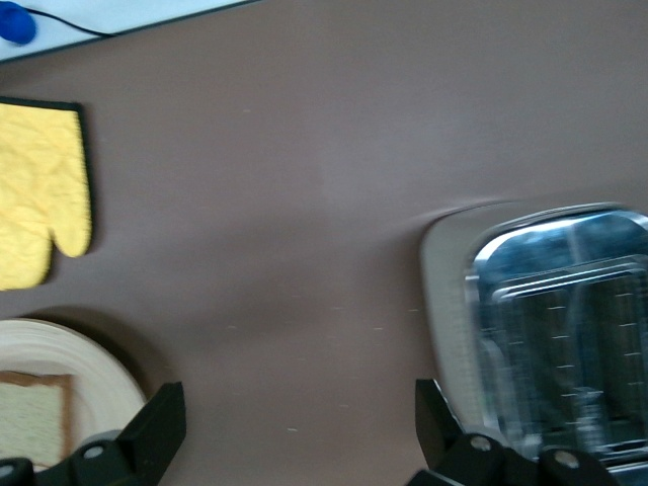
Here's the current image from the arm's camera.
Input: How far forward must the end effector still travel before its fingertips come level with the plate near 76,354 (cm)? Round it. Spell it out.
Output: Thirty centimetres
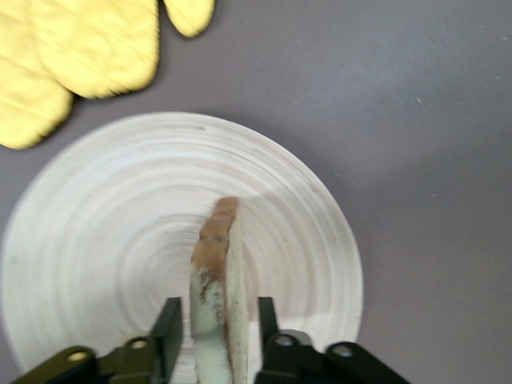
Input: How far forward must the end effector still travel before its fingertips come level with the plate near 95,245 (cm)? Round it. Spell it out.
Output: Thirteen centimetres
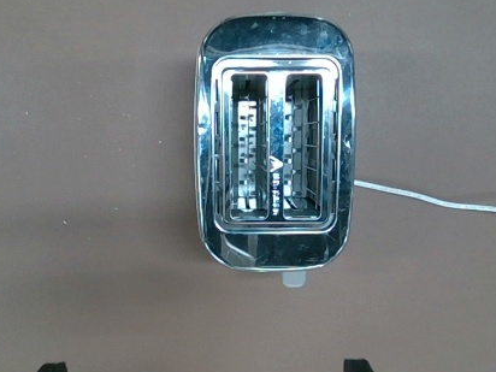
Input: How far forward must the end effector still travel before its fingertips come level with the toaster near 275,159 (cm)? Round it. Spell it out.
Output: Thirty centimetres
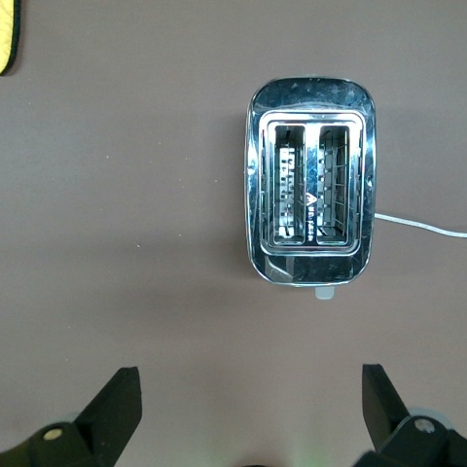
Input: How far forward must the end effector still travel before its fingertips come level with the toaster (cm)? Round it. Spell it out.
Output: Twenty-nine centimetres
